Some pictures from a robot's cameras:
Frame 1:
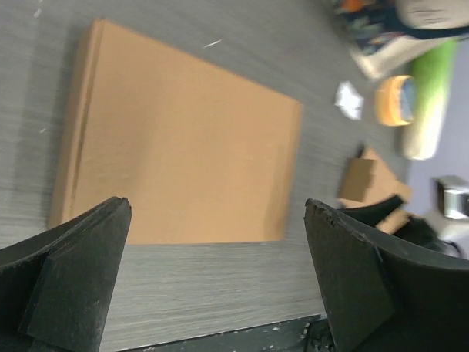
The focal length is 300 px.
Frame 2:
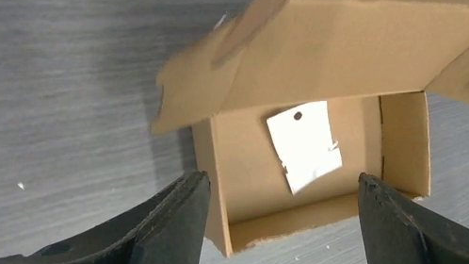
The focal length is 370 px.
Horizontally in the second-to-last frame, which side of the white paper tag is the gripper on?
left
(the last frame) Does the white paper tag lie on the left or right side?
right
